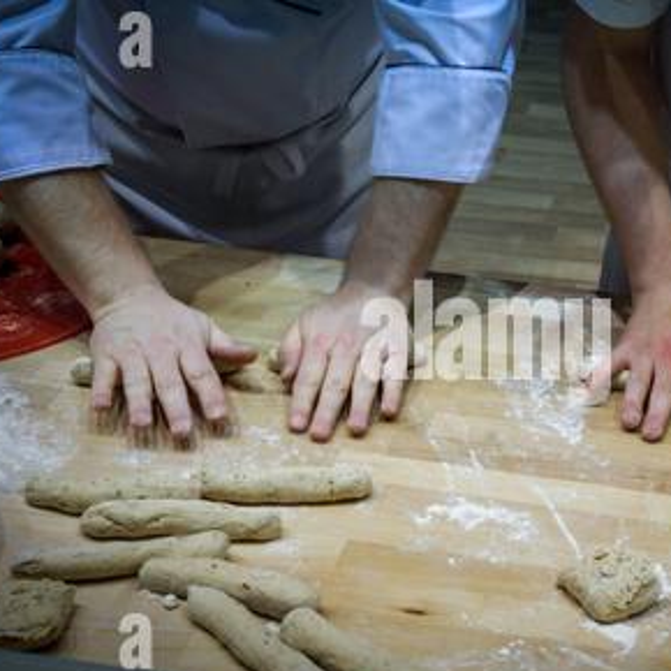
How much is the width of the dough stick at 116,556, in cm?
3.6 centimeters or so.

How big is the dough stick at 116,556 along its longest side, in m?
Best guess, 0.220 meters.

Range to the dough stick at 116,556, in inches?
63.5 inches from the camera.

